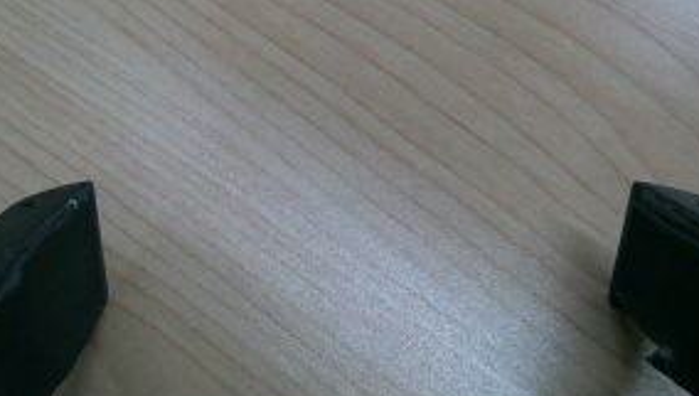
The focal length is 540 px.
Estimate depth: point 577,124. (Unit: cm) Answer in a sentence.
Point 577,124 sits 11.8 centimetres from the camera.
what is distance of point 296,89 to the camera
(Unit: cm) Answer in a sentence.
Point 296,89 has a depth from the camera of 11.7 centimetres.
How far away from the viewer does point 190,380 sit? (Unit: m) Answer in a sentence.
The camera is separated from point 190,380 by 0.092 metres.
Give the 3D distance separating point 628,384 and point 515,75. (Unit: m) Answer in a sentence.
The segment joining point 628,384 and point 515,75 has a length of 0.066 metres.
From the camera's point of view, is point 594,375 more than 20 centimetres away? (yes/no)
no
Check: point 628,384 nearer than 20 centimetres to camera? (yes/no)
yes
